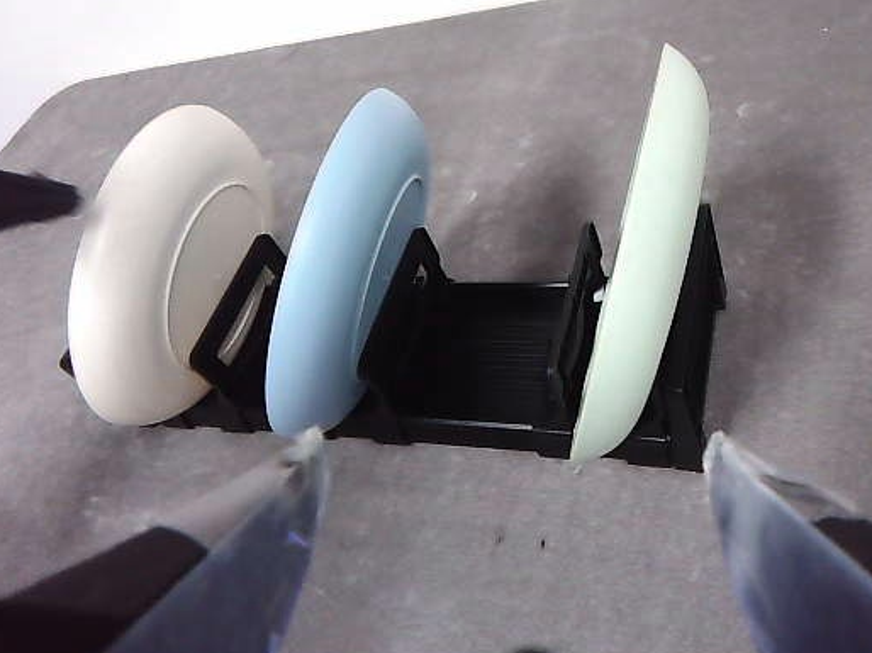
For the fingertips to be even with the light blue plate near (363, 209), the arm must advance two hundred thirty-one millimetres.
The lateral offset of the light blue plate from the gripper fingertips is seventy-one millimetres to the left.
